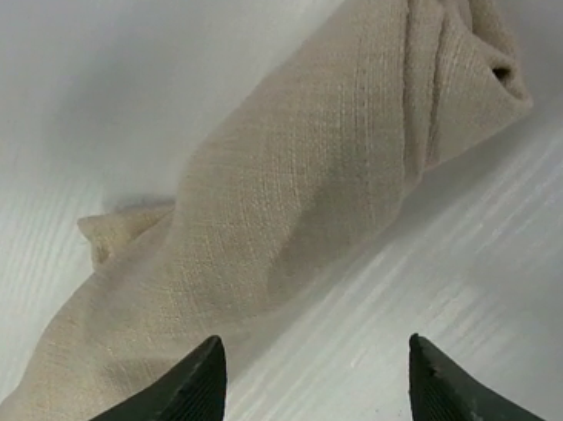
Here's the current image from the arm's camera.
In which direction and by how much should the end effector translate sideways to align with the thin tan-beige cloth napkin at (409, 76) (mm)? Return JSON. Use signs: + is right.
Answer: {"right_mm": 21}
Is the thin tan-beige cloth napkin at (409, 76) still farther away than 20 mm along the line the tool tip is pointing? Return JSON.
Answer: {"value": true}
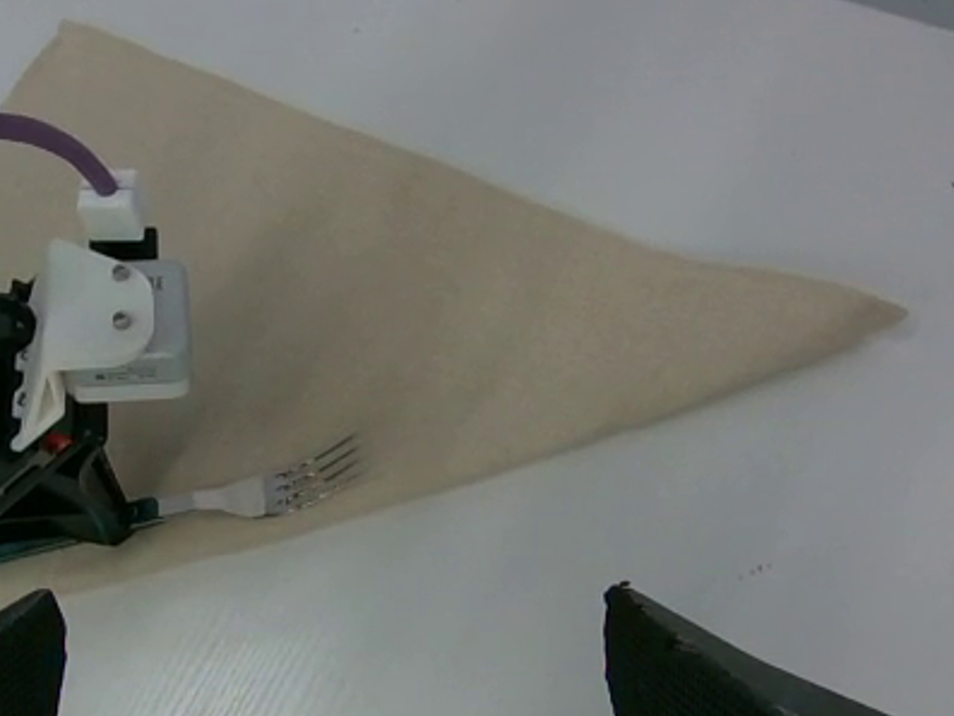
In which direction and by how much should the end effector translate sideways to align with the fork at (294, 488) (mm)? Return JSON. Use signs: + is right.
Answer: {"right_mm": -19}
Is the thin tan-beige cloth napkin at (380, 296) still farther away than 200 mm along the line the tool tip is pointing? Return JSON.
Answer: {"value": true}
